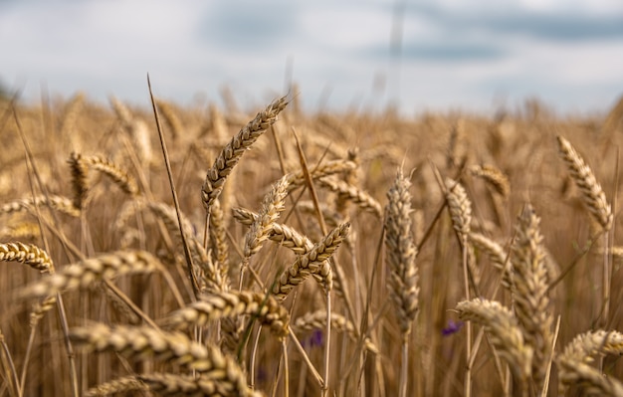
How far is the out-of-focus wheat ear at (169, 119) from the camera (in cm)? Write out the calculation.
Endpoints: (159, 99), (179, 139)
Actual size ≈ 5.2 cm
Apparent size = √((179 - 159)² + (139 - 99)²) = 45 px
Focal length ≈ 1130 px
Depth = focal length × actual size / apparent size = 1130 × 5.2 / 45 = 130.6 cm
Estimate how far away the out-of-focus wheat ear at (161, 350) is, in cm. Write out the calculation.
Endpoints: (92, 323), (262, 396)
Actual size ≈ 7.8 cm
Apparent size = √((262 - 92)² + (396 - 323)²) = 185 px
Depth = focal length × actual size / apparent size = 1130 × 7.8 / 185 = 47.6 cm
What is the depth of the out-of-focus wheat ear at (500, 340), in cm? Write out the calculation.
Endpoints: (459, 301), (529, 378)
Actual size ≈ 4.7 cm
Apparent size = √((529 - 459)² + (378 - 301)²) = 104 px
Depth = focal length × actual size / apparent size = 1130 × 4.7 / 104 = 51.1 cm
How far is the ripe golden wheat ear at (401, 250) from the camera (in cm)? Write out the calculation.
Endpoints: (397, 172), (407, 334)
Actual size ≈ 8.5 cm
Apparent size = √((407 - 397)² + (334 - 172)²) = 162 px
Depth = focal length × actual size / apparent size = 1130 × 8.5 / 162 = 59.3 cm
